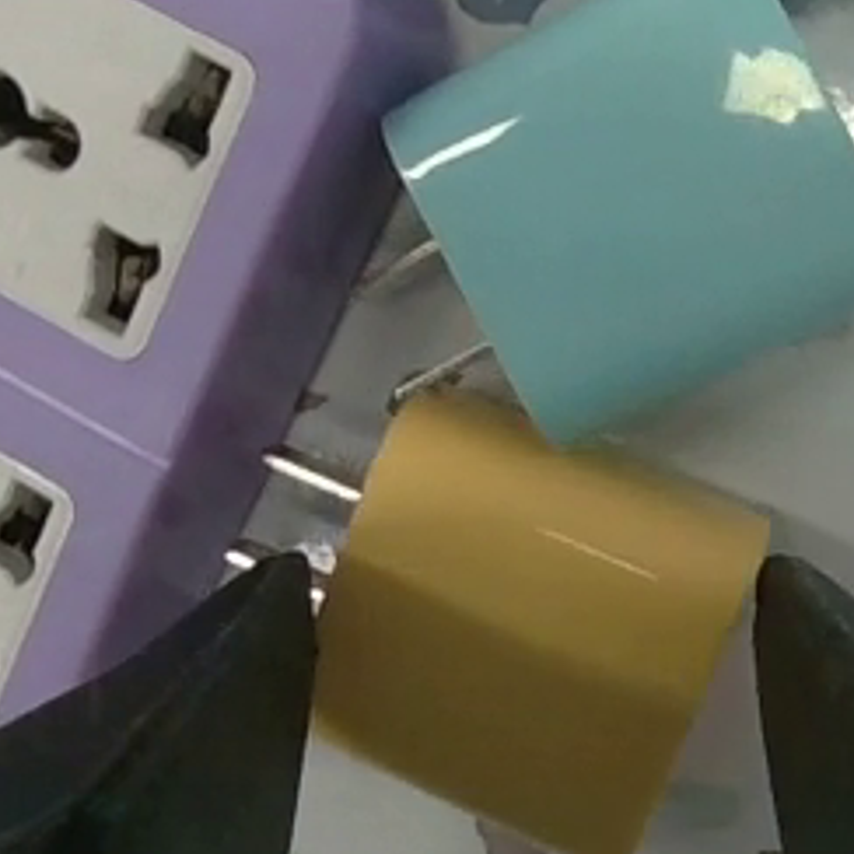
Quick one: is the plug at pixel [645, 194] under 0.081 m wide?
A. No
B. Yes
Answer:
B
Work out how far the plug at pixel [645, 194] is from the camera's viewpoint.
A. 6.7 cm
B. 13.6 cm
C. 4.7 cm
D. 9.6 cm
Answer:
B
